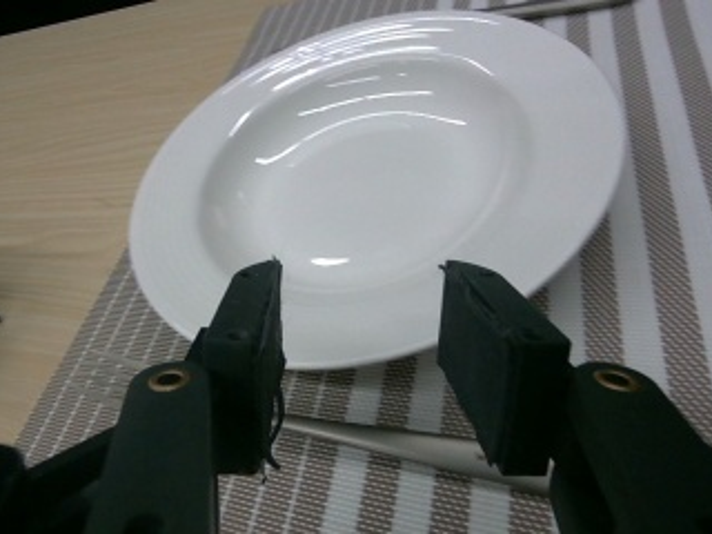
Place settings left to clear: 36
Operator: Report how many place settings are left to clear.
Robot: 36 place settings.
Operator: Now determine: the spot at 515,56 or the grey striped woven placemat at pixel 675,223, which is farther from the camera?
Robot: The spot at 515,56
Operator: distance the spot at 381,243 and the spot at 205,408
A rough figure will do.
Robot: 160 mm
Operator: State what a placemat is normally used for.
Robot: It is normally used to protect a table and mark out a place setting during a meal.
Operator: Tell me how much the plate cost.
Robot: I can't tell the plate's price from a photo.
Operator: So how far is the spot at 515,56 from the spot at 147,243? A rough figure will do.
Robot: 187 mm
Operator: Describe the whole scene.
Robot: A shiny, empty white plate sits on a striped woven mat on a light wood-look table. Silvery metal utensils, only partly visible, lie on the near and far sides of the plate. Two dark gripper fingers reach in from the bottom of the view.
Operator: How far apart are the spot at 265,214 and the grey striped woven placemat at pixel 675,223 in real space, point to point? A rough figure will do.
Robot: 176 mm
